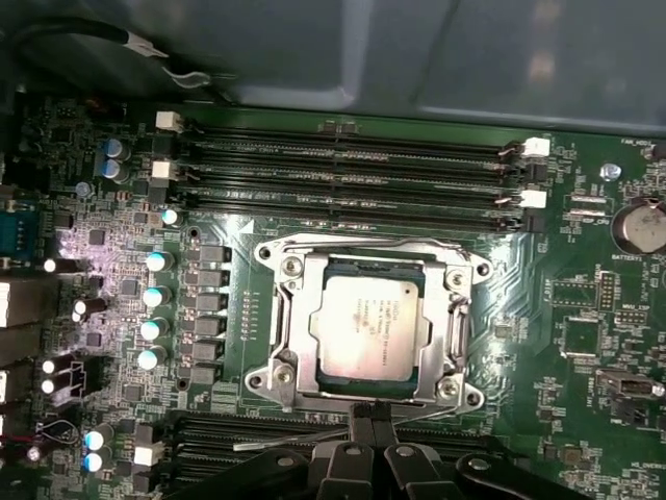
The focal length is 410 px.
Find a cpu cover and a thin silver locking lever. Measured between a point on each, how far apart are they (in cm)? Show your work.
Cpu cover: at (287, 313), depth: about 17.4 cm
Thin silver locking lever: at (251, 446), depth: about 17.1 cm
Gap across the image: about 5.7 cm
Depth gap = 17.4 - 17.1 = 0.3 cm
Distance = sqrt(gap across the image^2 + depth gap^2) = sqrt(5.7^2 + 0.3^2) = 5.7 cm
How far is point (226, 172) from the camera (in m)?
0.178
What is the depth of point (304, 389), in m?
0.172
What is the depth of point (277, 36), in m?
0.133
